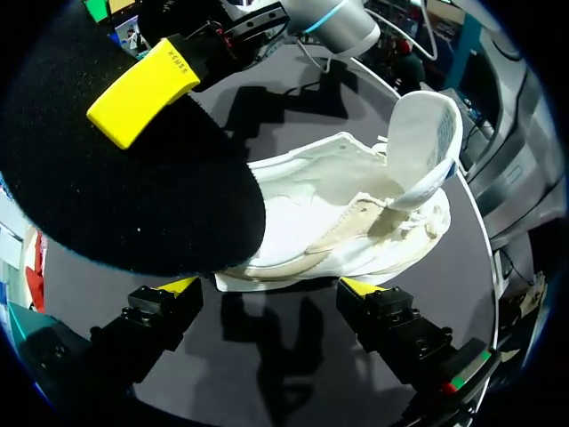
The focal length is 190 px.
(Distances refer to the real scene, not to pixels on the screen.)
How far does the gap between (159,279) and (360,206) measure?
216 mm

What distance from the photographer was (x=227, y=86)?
1.211 ft

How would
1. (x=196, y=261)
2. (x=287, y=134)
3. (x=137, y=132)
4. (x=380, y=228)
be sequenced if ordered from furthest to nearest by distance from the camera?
1. (x=287, y=134)
2. (x=380, y=228)
3. (x=196, y=261)
4. (x=137, y=132)

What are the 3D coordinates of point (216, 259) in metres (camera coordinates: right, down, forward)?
(-0.026, 0.020, 0.075)

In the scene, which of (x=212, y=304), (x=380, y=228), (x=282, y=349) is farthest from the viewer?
(x=212, y=304)

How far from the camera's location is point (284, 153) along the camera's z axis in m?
0.256

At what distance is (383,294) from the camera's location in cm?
7.1

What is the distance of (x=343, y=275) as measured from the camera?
13.5cm

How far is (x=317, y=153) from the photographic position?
4.68 inches

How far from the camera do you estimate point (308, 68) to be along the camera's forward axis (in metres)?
0.428

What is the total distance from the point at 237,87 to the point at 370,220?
42.3cm

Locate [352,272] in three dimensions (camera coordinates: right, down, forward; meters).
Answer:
(0.058, 0.047, 0.135)

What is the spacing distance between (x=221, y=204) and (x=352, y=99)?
40.7 cm

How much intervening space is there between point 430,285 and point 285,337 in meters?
0.189

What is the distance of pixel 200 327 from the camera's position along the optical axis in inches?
6.14

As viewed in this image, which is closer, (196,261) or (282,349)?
(196,261)

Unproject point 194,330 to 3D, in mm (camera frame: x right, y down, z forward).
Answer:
(-88, 122, 154)

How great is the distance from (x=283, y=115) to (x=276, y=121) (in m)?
0.023

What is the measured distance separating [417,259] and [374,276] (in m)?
0.050

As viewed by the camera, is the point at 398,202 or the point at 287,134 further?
the point at 287,134

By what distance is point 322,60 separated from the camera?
488 mm

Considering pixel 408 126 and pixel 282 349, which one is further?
pixel 282 349

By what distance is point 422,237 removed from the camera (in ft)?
0.459
